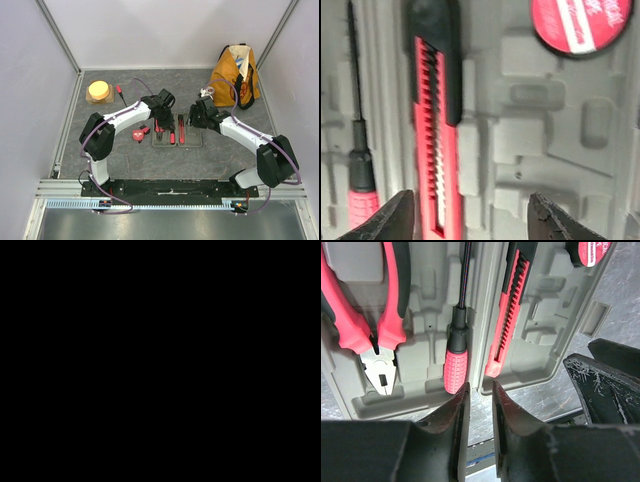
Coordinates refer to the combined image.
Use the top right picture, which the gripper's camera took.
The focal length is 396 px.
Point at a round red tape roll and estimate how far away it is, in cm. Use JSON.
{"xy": [581, 3], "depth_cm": 17.1}
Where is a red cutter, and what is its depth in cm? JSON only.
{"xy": [435, 142], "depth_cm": 21.5}
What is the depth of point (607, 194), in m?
0.207
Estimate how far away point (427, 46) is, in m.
0.202
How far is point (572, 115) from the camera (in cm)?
19.6
